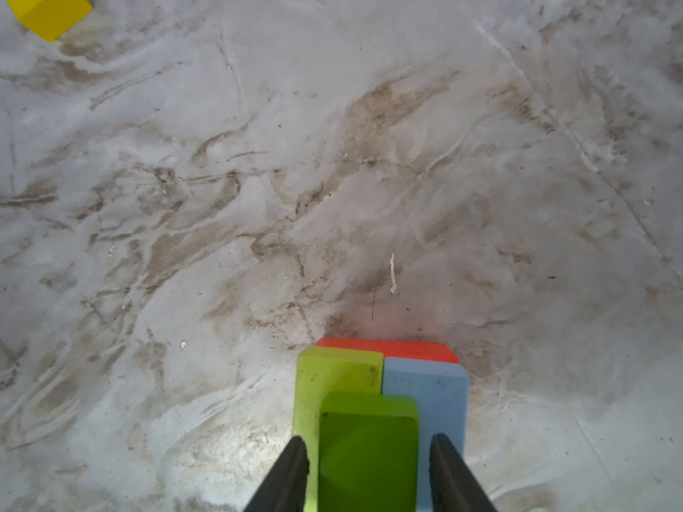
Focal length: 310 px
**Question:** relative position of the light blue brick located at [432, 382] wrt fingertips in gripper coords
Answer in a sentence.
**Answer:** The light blue brick located at [432, 382] is 2.3 cm right, 1.1 cm up and 1.6 cm forward.

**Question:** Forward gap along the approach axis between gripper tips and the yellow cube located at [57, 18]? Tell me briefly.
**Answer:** Approximately 13.3 cm.

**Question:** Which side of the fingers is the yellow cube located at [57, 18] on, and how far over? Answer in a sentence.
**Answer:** I'd say 15.4 cm left.

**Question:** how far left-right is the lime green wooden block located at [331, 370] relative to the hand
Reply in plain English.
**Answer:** Roughly 1.2 cm left for the lime green wooden block located at [331, 370].

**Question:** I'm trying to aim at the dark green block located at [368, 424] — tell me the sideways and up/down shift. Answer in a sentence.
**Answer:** Adjust 0.1 cm right and 1.3 cm up.

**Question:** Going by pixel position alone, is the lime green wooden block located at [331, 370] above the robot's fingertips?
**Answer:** Yes.

